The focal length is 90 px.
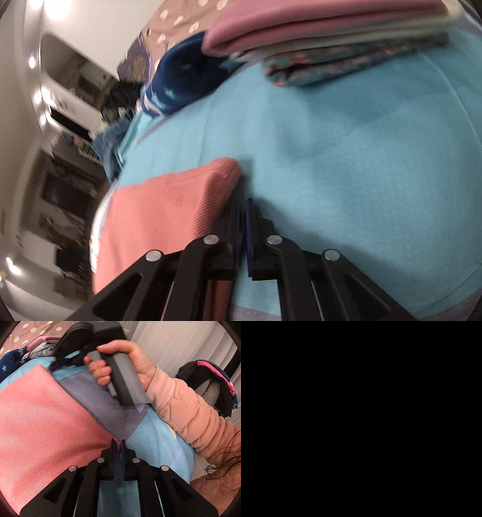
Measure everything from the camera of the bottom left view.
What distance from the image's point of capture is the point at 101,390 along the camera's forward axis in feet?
0.515

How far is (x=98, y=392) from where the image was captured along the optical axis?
0.504 ft

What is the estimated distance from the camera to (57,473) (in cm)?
6.6

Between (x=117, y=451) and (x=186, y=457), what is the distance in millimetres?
150

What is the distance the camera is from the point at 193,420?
131 mm

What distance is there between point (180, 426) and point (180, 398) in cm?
5.4

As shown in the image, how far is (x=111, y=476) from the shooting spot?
6.1cm

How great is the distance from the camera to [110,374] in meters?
0.110

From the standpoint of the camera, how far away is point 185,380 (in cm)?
43.9

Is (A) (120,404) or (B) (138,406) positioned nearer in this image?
(A) (120,404)

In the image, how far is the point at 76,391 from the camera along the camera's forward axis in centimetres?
14.1

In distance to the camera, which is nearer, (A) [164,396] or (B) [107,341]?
(B) [107,341]

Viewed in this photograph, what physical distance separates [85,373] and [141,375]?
0.404ft

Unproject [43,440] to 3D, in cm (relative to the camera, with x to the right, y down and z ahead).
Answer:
(-7.8, 2.2, 7.0)

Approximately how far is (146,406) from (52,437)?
6.27 inches

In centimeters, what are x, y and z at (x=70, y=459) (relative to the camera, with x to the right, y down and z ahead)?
(-5.0, 4.2, 7.9)

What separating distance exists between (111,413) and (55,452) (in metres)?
0.093

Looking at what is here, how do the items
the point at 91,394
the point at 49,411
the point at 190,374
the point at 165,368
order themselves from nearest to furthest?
the point at 49,411
the point at 91,394
the point at 190,374
the point at 165,368

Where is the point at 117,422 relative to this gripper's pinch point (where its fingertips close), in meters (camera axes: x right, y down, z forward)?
(-0.002, -0.030, 0.003)

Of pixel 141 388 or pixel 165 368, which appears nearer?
pixel 141 388

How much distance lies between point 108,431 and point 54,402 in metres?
0.082

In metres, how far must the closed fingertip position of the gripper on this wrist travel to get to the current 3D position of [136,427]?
0.036

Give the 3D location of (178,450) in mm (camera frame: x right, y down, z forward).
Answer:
(114, 60, 144)

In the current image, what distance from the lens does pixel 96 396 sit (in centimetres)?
14.7

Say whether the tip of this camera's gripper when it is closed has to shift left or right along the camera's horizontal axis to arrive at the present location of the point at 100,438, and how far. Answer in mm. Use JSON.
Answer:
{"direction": "left", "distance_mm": 22}

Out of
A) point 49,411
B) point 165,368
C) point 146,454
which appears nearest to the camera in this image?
point 49,411

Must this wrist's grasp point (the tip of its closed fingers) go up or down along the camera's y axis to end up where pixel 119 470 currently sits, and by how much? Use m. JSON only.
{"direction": "down", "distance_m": 0.026}
